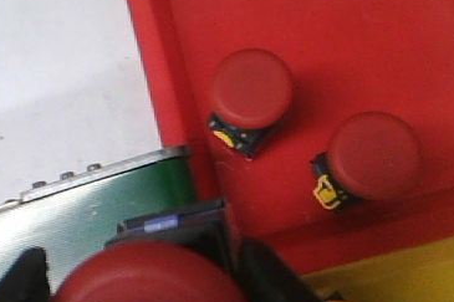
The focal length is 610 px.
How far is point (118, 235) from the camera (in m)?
0.132
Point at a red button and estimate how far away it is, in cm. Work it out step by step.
Position in the image: (253, 83)
Opposite edges: (212, 88), (292, 88)
Span in pixels = 292 − 212 = 80 px
Physical span ≈ 3.5 cm
Depth = focal length × physical span / span in pixels = 610 × 3.5 / 80 = 26.7 cm
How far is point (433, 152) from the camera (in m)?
0.327
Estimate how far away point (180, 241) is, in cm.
12.3
